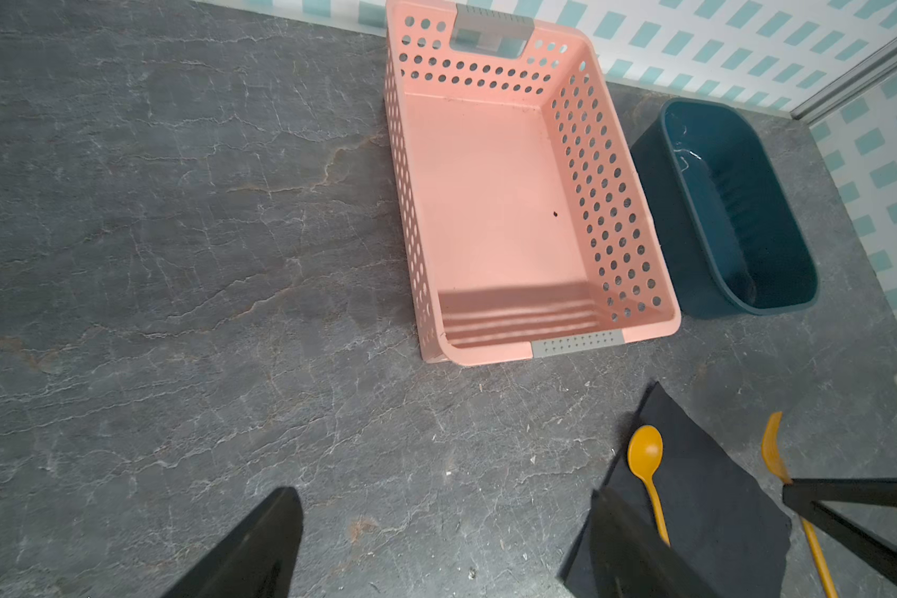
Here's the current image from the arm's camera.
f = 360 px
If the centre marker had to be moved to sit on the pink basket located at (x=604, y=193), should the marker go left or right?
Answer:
Right
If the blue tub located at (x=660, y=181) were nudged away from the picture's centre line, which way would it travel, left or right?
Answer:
Right
